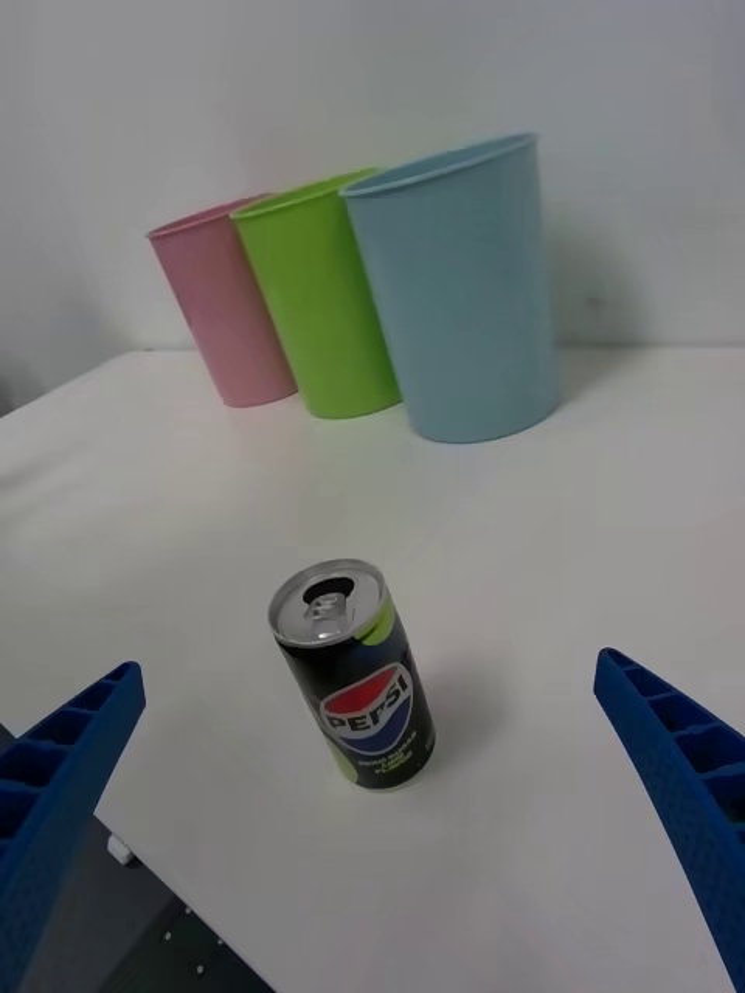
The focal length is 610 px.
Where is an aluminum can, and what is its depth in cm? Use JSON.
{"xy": [356, 678], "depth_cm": 24.7}
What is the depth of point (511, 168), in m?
0.43
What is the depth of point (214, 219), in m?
0.65
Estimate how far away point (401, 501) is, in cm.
49.5
